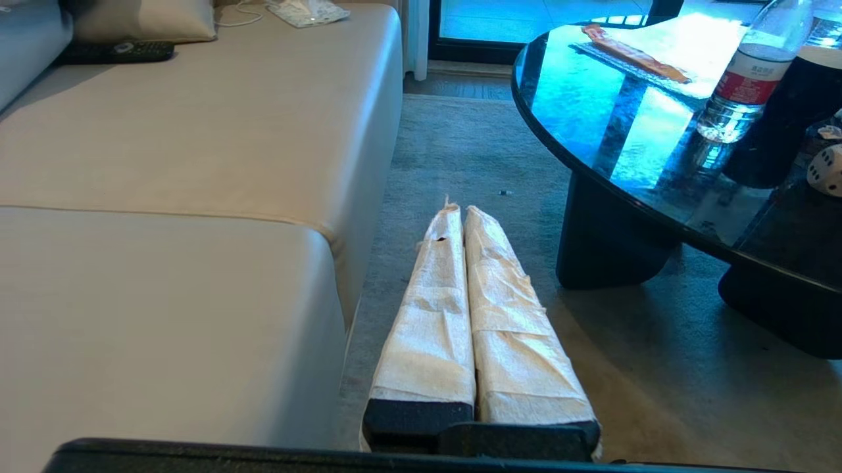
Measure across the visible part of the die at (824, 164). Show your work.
Actual size ≈ 5.5 cm
Edges: (824, 149), (824, 193)
Apparent size = 193 − 149 = 44 px
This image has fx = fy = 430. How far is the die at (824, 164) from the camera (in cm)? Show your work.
Distance = focal length × actual size / apparent size = 430 × 5.5 / 44 = 53.8 cm
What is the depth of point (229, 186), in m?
0.52
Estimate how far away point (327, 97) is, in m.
0.68
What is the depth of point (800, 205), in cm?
51.7
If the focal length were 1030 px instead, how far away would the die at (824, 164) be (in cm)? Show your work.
Distance = focal length × actual size / apparent size = 1030 × 5.5 / 44 = 128.8 cm
